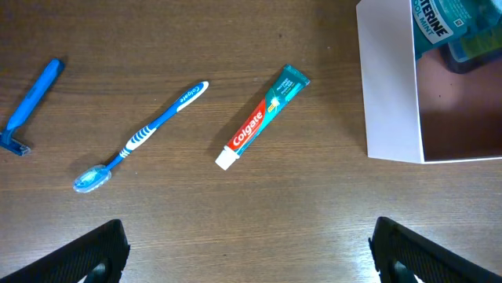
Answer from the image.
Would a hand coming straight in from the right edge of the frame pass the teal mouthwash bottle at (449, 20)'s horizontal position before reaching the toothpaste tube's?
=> yes
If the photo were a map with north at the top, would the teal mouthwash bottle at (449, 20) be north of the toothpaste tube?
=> yes
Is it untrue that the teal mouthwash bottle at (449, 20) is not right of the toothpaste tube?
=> yes
